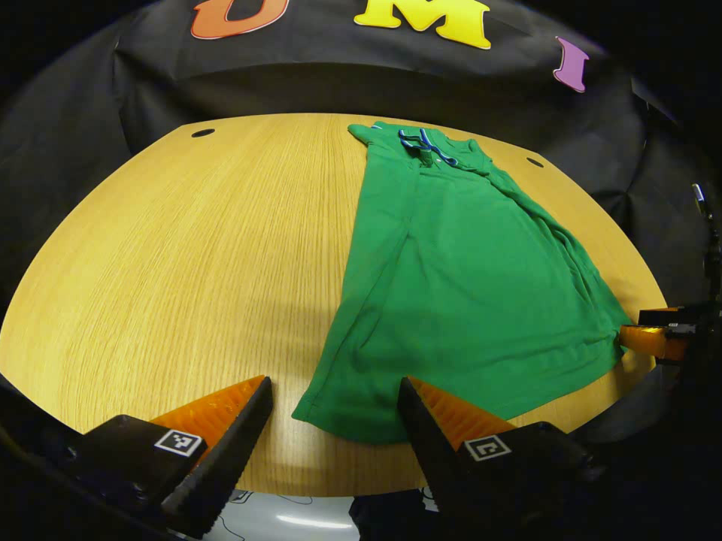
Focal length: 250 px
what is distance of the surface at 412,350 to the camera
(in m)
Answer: Roughly 0.14 m
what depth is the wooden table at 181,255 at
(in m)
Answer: Roughly 0.16 m
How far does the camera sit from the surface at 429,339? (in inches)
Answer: Roughly 6 in
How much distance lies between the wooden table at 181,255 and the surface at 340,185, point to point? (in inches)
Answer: Roughly 7 in
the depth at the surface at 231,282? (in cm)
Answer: Roughly 15 cm
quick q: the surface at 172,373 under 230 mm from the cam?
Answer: Yes
